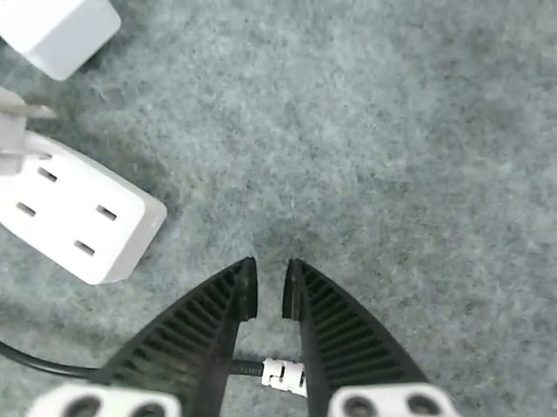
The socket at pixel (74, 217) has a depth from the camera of 116 mm.
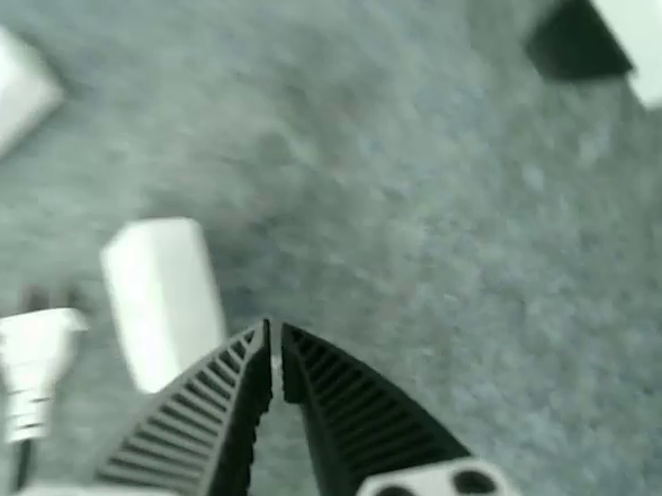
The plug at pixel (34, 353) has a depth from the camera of 169 mm.
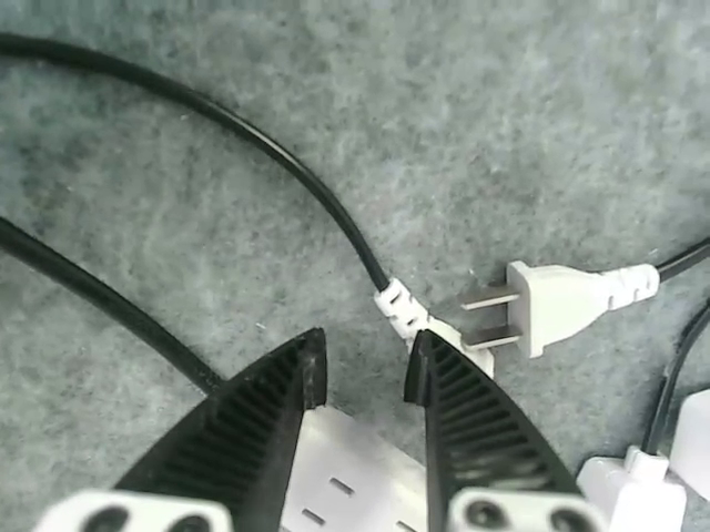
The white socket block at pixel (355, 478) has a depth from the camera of 123 mm.
